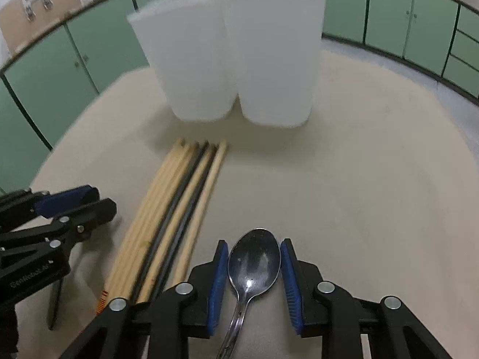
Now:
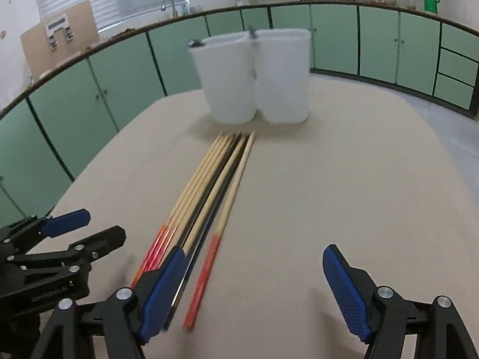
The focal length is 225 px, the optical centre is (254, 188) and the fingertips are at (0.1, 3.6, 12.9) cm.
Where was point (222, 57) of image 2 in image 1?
[175, 25]
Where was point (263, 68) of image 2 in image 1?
[240, 39]
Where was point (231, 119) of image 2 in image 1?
[198, 115]
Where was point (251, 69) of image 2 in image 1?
[222, 41]
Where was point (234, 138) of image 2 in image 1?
[196, 151]
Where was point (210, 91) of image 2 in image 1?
[162, 73]
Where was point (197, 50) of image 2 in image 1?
[138, 18]
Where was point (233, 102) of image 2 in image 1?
[198, 90]
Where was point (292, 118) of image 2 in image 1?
[286, 118]
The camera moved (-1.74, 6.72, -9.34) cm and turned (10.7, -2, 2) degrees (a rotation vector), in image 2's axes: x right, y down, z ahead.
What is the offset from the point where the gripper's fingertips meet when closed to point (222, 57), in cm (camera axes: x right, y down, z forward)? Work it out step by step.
In image 1: (175, 25)
Lens distortion: too large to triangulate
Depth ≈ 23.1 cm
Right of the camera ≈ -3.7 cm
Down from the camera ≈ -15.5 cm
From the fingertips = (right, down, depth) - fingertips = (-3.7, -15.5, 23.1) - (0.1, 3.6, 12.9) = (-3.8, -19.1, 10.2) cm
Between the fingers? no
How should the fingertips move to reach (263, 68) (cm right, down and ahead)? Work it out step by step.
In image 1: (240, 39)
Lens distortion: significant, but it mostly cancels in the depth
Corrected for the turn = (240, 39) rotated by (-10.7, 2, -2) degrees = (245, 94)
Parallax in y = 94 - 68 = 26 px
Pixels from centre = 94 - 188 = -94 px
Depth = (focal length × move down - pixels from centre × move ahead) / parallax = (225 × 6.72 - (-94) × (-9.34)) / 26 = (1512 - 877.96) / 26 = 634.04 / 26 = 24.4 cm
Right of the camera ≈ 1.2 cm
Down from the camera ≈ -14.6 cm
From the fingertips = (right, down, depth) - fingertips = (1.2, -14.6, 24.4) - (0.1, 3.6, 12.9) = (1.1, -18.2, 11.5) cm
Between the fingers? no
